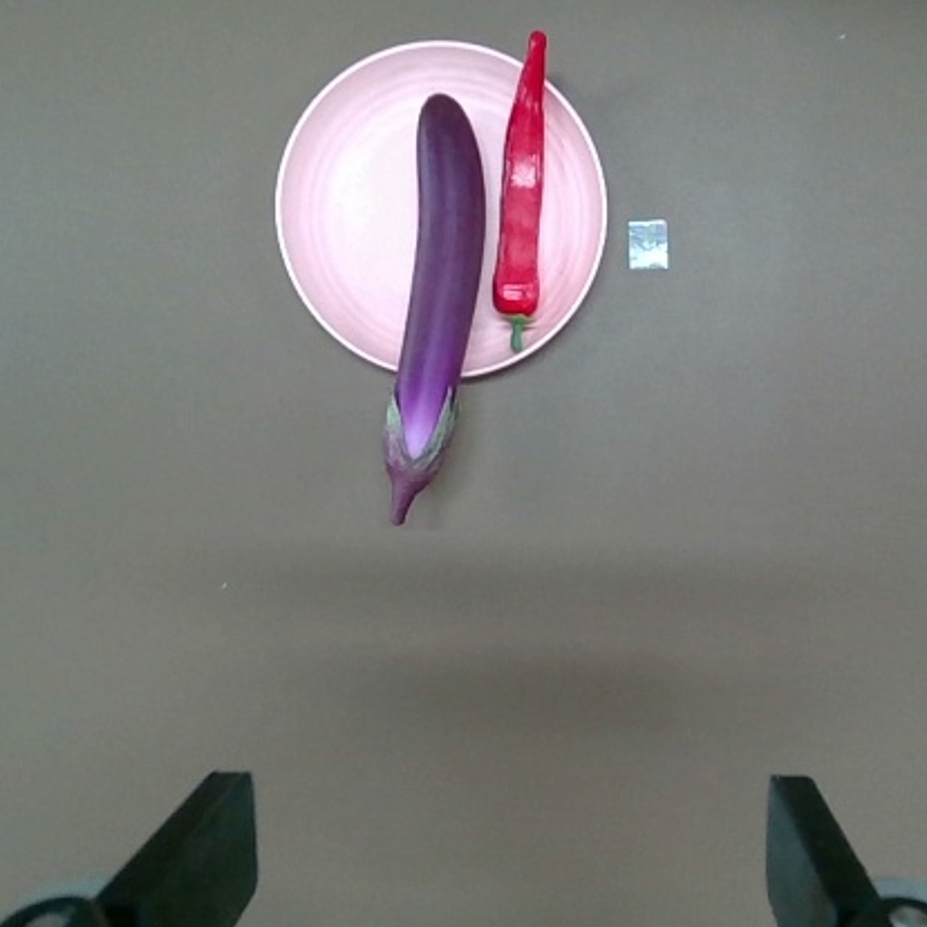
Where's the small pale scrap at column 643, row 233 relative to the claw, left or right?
Right, I think.
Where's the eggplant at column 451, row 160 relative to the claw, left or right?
Left, I think.
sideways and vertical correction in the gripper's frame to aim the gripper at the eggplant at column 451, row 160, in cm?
It's 5.6 cm left and 20.5 cm up in the gripper's frame.
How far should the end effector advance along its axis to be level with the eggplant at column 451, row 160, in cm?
34.0 cm more.
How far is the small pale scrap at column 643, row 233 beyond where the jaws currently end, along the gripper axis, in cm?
Around 39.8 cm to go.
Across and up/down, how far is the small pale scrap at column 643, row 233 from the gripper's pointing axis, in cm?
Go 5.7 cm right and 17.4 cm up.
